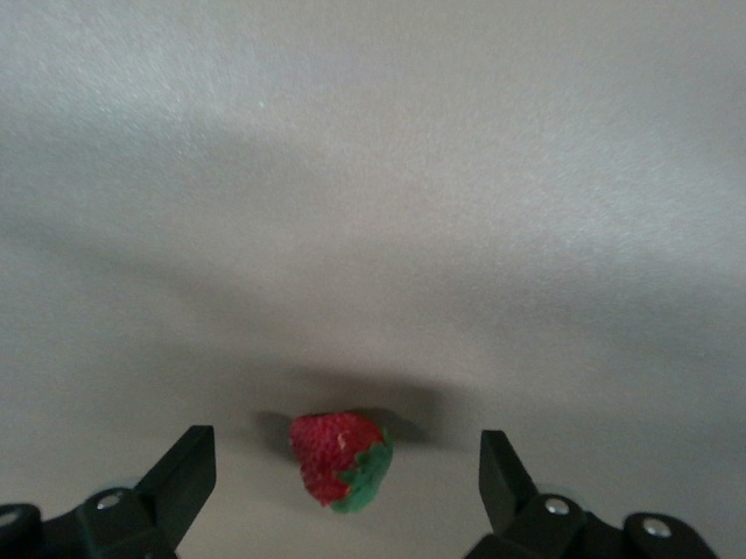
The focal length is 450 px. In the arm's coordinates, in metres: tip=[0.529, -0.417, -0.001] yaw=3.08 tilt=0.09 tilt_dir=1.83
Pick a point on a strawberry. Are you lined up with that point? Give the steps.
Strawberry: at (343, 451)
Spot straight below the gripper: (348, 455)
Error right in the picture ≈ -0.001 m
Error up in the picture ≈ 0.011 m
Picture right, in the arm's axes = (cos(yaw), sin(yaw)) = (cos(3.08), sin(3.08)) = (-0.998, 0.062)
Picture up, in the arm's axes = (-sin(yaw), cos(yaw)) = (-0.062, -0.998)
Move = error right × picture right + error up × picture up = -0.001 × (-0.998, 0.062) + 0.011 × (-0.062, -0.998) = (0.000, -0.011) m
Target = tip + move = (0.529, -0.417) + (0.000, -0.011) = (0.529, -0.428) m
Distance to move = √(0.000² + (-0.011)²) = 0.011 m
Lined up (within 0.02 m)? 0.011 < 0.02, so yes
